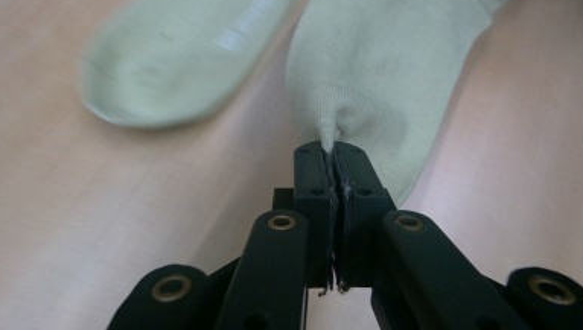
> The light wooden desk seen at (66,228) is less than 100 mm from camera, true? True or false?
False
> Find the distance between the spot at (58,224) and the camera. No need to be exact. Reply in plain English.
147 mm, roughly.
> Between the spot at (43,11) and the spot at (142,81), how far is it? No need to be exact. Reply in plain English.
It's about 75 mm.
